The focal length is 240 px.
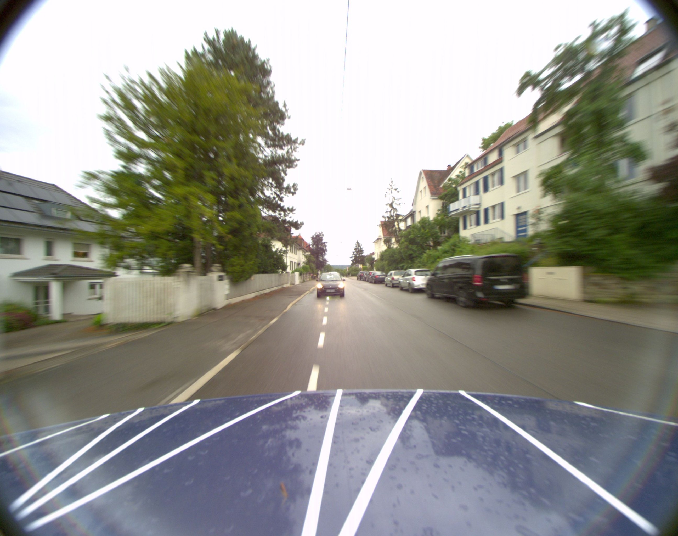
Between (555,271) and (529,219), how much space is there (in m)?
10.00

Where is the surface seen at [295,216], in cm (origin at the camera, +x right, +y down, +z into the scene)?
(-344, -421, 1849)

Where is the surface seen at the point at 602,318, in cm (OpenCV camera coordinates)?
(694, 126, 630)

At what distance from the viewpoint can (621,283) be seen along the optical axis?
800 cm

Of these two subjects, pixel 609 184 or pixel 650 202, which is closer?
pixel 650 202

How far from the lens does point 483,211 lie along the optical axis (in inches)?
878

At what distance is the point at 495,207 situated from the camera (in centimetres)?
2147

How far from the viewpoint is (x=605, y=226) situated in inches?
323

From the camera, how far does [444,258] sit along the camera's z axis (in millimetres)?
21326

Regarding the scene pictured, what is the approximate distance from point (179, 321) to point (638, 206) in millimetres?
15589

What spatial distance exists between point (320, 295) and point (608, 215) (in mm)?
12235

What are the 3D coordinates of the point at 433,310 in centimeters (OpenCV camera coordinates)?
(346, 146, 886)

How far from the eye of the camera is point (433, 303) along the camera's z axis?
34.0 feet

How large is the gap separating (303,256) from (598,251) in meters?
54.8

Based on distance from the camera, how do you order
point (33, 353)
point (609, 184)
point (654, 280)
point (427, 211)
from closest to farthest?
point (33, 353)
point (654, 280)
point (609, 184)
point (427, 211)

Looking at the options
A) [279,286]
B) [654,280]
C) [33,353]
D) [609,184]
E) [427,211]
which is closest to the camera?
[33,353]

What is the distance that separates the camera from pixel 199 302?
7.96 m

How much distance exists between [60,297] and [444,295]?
2190 centimetres

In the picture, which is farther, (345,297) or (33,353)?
(345,297)

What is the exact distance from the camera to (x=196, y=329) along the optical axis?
650 centimetres

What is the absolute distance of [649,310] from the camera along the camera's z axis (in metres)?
6.97

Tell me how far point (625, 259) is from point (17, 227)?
97.3 ft

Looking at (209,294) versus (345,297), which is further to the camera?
(345,297)
